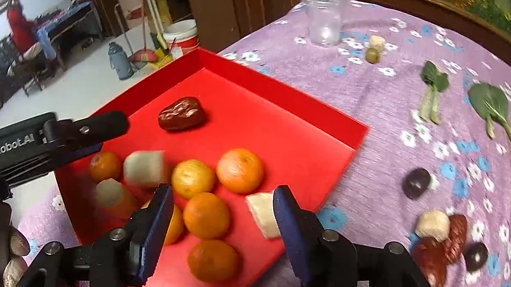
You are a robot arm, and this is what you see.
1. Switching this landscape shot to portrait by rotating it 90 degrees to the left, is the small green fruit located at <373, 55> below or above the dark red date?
Above.
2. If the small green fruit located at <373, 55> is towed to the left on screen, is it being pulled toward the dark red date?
Yes.
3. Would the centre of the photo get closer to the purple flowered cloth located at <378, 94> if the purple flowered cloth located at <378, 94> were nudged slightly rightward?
No.
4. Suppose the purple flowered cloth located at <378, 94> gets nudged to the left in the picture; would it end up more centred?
Yes.
